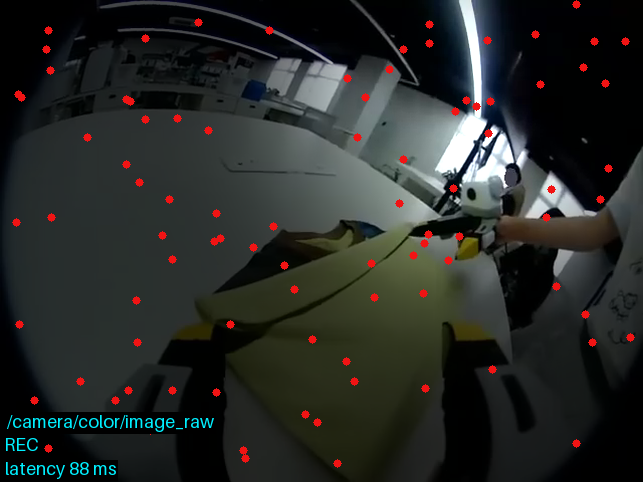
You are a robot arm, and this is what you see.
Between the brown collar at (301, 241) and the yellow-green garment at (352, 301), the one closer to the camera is the yellow-green garment.
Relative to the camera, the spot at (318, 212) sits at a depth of 13.2 inches.
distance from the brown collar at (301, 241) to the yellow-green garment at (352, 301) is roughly 3.5 inches
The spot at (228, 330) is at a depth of 4.8 inches.
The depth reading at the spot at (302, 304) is 6.7 inches.
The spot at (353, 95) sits 150.3 inches from the camera.
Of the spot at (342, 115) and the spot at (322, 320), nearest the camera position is the spot at (322, 320).
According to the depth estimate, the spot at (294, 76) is 205.0 inches from the camera.
